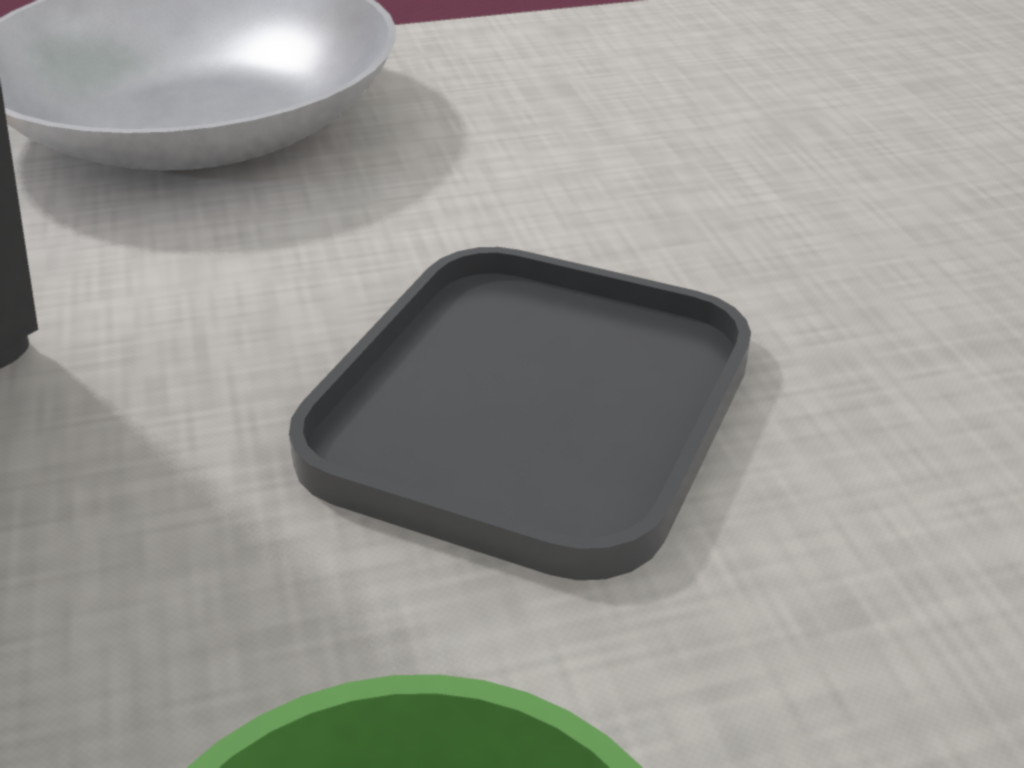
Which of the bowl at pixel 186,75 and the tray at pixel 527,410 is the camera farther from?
The bowl

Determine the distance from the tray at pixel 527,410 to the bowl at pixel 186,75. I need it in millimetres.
Roughly 283 millimetres

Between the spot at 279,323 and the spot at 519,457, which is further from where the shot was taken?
The spot at 279,323

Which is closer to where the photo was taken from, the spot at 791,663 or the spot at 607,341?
The spot at 791,663

